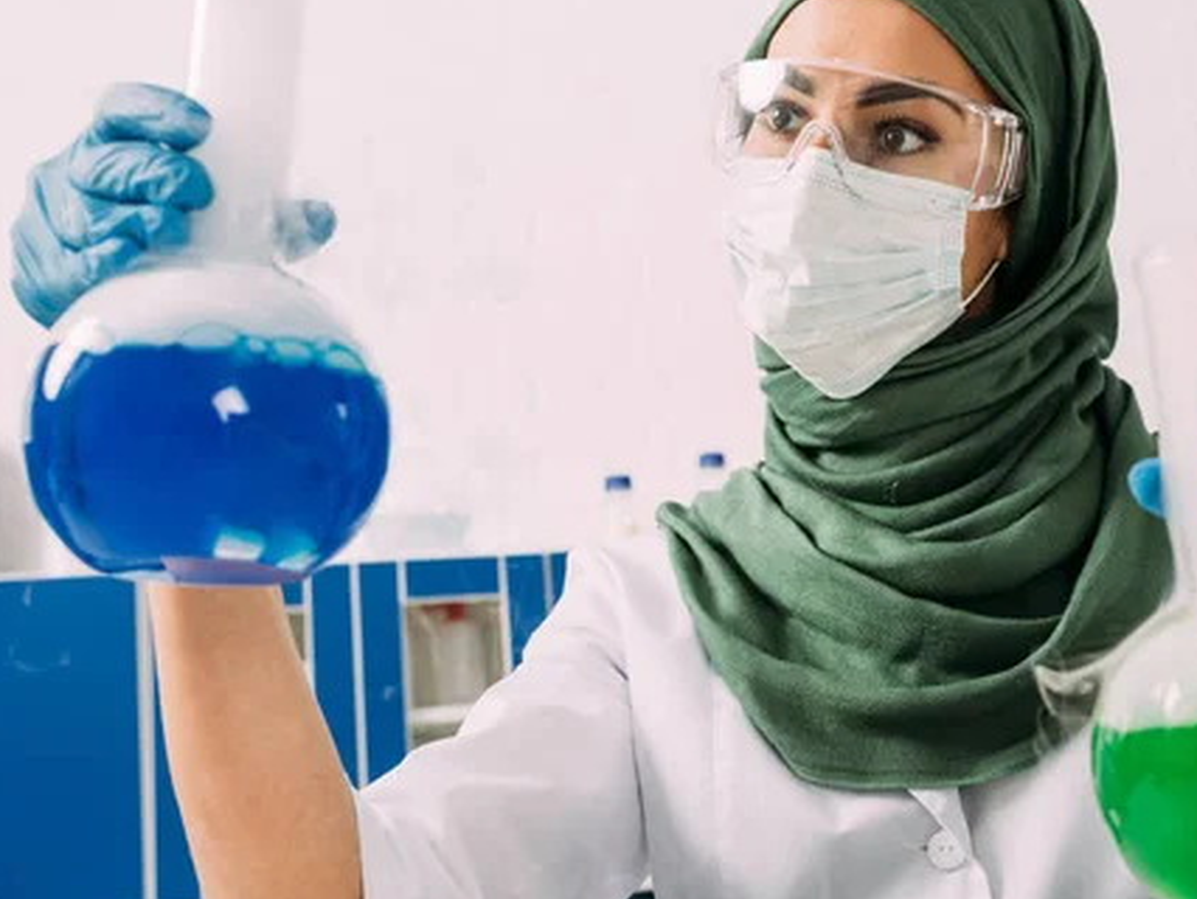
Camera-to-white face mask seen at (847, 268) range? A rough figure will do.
I'd say 1.2 m.

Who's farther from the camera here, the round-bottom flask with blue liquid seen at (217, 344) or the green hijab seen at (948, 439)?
The green hijab is deeper.

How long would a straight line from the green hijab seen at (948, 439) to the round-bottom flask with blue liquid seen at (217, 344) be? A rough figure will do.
I get 0.6 m.

